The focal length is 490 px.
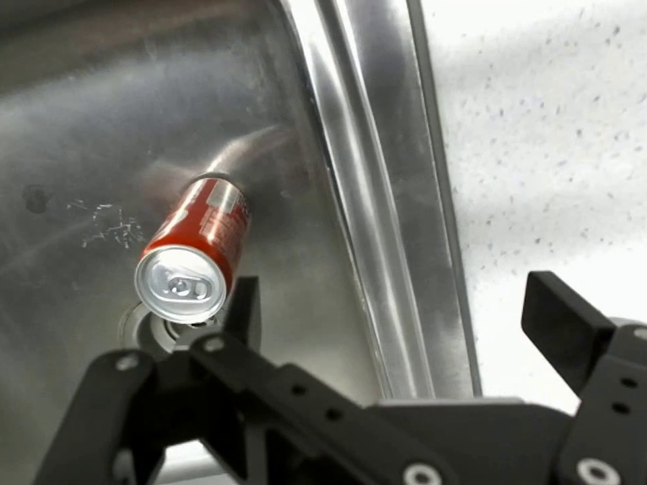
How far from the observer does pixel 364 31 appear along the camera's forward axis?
0.669ft

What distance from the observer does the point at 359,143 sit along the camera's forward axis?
0.227m

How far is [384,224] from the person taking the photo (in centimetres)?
24.5

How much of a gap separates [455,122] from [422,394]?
0.158 m

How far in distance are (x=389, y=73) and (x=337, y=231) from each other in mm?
82

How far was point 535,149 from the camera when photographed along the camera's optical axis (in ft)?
0.762

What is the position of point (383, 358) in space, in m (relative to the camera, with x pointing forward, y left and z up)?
(0.284, -0.034, -0.066)

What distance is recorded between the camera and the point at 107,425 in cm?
8.8

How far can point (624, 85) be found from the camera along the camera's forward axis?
220mm

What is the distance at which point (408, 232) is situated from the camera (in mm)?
246

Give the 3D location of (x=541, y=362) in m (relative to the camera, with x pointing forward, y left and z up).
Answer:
(0.288, -0.124, -0.069)

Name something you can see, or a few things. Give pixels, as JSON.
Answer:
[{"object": "can", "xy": [203, 236]}]

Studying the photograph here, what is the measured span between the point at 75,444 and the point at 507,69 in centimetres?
21.0

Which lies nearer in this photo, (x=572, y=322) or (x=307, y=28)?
(x=572, y=322)

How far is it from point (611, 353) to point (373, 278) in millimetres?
153

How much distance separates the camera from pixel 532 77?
0.218 meters

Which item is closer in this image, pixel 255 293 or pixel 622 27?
pixel 255 293

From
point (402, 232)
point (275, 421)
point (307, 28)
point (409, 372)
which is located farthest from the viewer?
point (409, 372)
